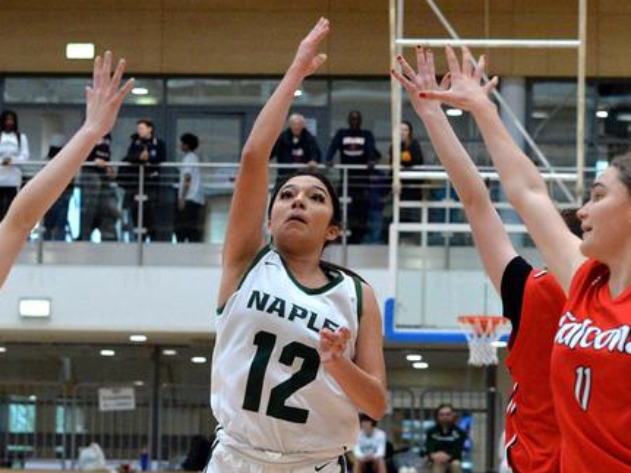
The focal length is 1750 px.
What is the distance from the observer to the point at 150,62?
24843mm

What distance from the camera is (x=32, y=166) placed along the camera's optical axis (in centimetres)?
2130

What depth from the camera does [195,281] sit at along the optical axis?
21168mm

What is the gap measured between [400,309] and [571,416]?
13.0 m

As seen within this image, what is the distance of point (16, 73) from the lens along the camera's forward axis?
82.0 ft

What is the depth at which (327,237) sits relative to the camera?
20.1 ft

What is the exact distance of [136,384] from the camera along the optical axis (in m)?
24.3

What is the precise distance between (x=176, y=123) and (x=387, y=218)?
18.3ft

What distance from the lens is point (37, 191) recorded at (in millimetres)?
4885

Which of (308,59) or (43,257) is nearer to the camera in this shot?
(308,59)

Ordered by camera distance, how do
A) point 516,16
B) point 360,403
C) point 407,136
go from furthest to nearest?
point 516,16 > point 407,136 > point 360,403

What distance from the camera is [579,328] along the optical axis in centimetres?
448

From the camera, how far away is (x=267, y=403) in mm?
5823

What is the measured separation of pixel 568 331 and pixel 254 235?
179 centimetres

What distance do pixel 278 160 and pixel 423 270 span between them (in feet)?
14.0

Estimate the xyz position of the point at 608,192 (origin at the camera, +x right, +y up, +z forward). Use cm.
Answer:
(76, 11, 454)

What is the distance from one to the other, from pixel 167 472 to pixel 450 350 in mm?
4165

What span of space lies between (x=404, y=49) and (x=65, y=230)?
4.65 metres

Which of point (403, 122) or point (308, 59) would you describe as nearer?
point (308, 59)

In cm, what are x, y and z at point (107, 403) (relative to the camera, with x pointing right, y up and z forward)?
(-284, -228, 2398)

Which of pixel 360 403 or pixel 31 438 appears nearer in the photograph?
pixel 360 403

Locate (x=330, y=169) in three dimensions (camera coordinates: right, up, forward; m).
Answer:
(0.17, 0.80, 20.81)

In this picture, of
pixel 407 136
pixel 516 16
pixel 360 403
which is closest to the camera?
pixel 360 403
